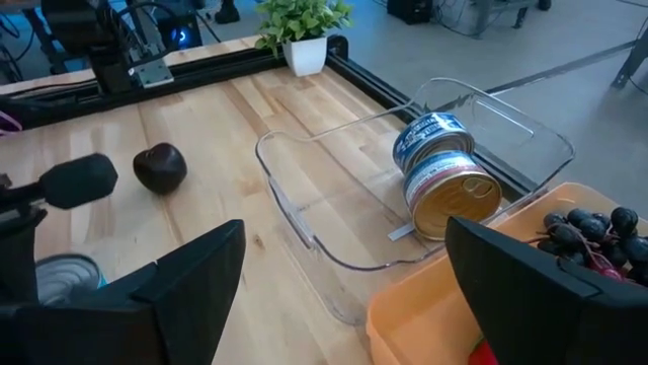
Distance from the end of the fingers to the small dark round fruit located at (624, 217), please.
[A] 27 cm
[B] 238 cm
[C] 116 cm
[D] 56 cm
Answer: A
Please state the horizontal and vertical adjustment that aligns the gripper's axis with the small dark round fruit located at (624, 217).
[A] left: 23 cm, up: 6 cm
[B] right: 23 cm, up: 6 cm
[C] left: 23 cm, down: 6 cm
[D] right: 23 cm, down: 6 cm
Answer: D
